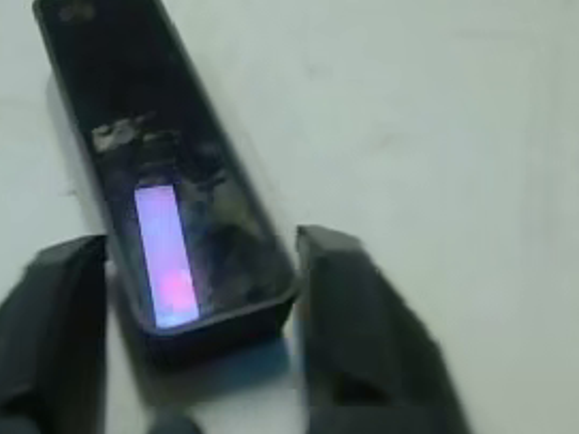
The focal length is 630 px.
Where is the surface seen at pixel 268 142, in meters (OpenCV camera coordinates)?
(-0.006, -0.019, 0.163)

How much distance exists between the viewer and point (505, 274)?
0.152 m

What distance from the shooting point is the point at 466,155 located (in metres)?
0.168

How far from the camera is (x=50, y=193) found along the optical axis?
0.147 m

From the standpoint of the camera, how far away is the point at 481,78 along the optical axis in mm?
182

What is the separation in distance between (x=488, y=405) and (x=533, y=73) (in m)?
0.095

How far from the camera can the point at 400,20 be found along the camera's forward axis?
0.190 meters

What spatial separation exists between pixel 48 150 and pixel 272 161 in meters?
0.056

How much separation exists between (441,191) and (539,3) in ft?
0.249

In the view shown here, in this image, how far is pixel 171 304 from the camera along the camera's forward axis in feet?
0.352

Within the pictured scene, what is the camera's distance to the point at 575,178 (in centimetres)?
16.9

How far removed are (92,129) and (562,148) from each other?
0.118 metres

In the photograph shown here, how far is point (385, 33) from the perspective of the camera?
0.187 meters

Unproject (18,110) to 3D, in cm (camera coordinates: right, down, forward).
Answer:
(-7.0, -2.8, 16.0)

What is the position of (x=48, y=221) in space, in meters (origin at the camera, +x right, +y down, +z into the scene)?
(-0.056, 0.001, 0.143)

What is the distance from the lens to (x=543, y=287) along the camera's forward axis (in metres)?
0.151
